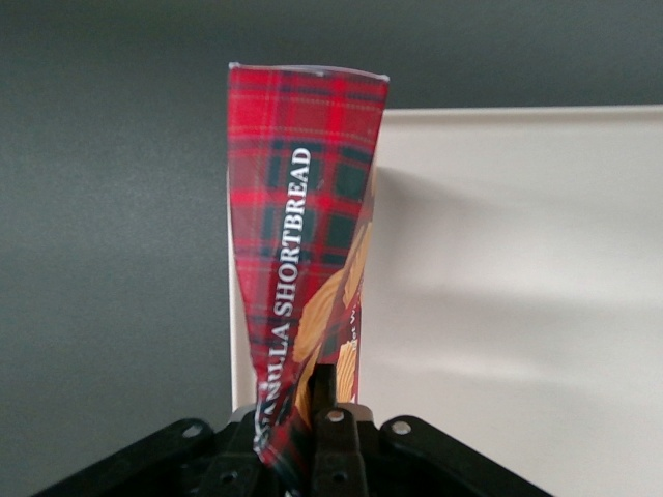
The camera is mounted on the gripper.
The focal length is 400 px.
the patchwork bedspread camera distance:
can't see any patchwork bedspread
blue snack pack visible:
N
